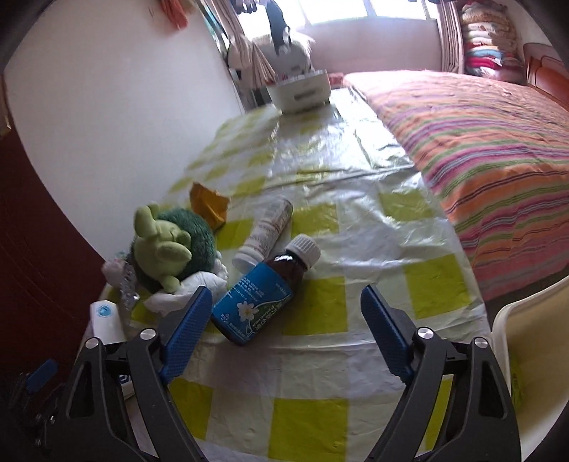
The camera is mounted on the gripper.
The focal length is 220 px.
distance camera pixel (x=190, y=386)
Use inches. 6.0
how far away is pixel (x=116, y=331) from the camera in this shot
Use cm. 18.1
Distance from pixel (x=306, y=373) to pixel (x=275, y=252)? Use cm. 13.4
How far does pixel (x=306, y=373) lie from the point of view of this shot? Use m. 0.141
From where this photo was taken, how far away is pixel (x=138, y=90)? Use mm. 560
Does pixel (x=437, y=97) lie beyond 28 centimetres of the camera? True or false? True
